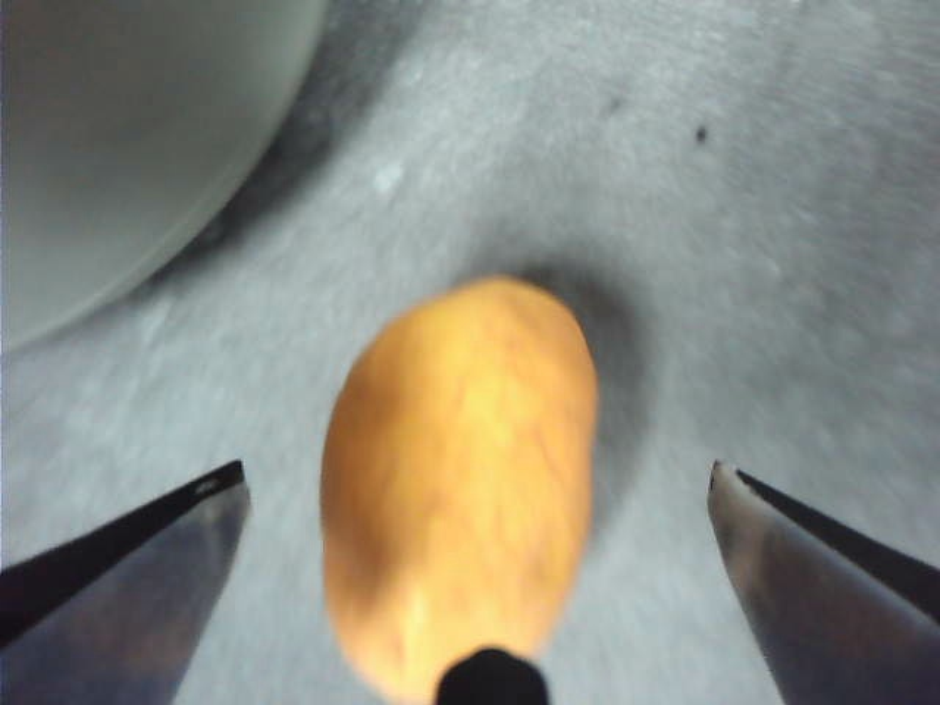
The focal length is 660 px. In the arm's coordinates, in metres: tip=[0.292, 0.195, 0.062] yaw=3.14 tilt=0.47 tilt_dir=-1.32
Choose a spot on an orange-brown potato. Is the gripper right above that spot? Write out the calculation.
Orange-brown potato: pixel (456, 488)
Where the gripper would land: (481, 478)
Offset right in the image ≈ -0.004 m
Offset up in the image ≈ -0.001 m
Image right, in the arm's axes = (cos(yaw), sin(yaw)) = (cos(3.14), sin(3.14)) = (-1.000, 0.002)
Image up, in the arm's axes = (-sin(yaw), cos(yaw)) = (-0.002, -1.000)
Move = offset right · image right + offset up · image up = -0.004 · (-1.000, 0.002) + (-0.001) · (-0.002, -1.000) = (0.004, 0.001) m
Goal = tip + move = (0.292, 0.195) + (0.004, 0.001) = (0.296, 0.196) m
Length of the move = √(0.004² + 0.001²) = 0.004 m
Lined up (within 0.02 m)? 0.004 < 0.02, so yes
